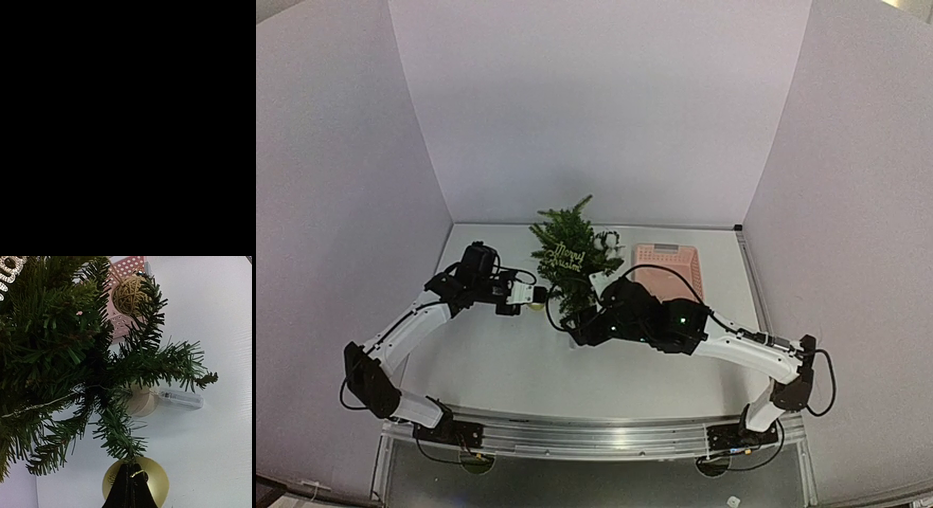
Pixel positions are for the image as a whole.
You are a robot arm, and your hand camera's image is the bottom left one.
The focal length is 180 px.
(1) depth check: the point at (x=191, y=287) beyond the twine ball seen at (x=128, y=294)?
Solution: Yes.
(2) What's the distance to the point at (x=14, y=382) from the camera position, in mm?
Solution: 89 mm.
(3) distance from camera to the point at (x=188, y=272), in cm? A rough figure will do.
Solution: 38 cm.
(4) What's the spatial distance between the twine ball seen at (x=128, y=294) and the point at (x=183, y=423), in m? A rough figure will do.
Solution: 0.23 m.
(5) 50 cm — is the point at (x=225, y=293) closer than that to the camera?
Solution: Yes.
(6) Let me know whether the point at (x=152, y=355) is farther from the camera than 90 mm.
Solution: Yes.
